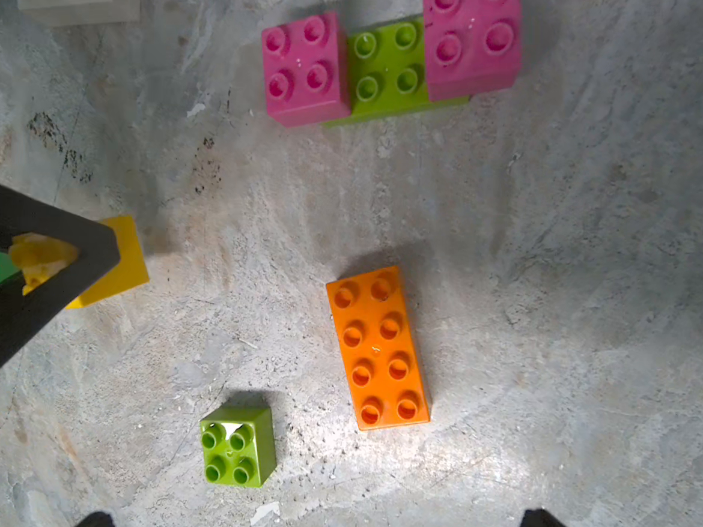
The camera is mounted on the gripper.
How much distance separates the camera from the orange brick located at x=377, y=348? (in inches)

approx. 7.0 inches

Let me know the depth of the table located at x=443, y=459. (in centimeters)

approx. 19.3 centimeters

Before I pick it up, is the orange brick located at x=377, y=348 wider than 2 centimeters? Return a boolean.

true

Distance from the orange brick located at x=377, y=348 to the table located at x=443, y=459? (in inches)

approx. 2.5 inches

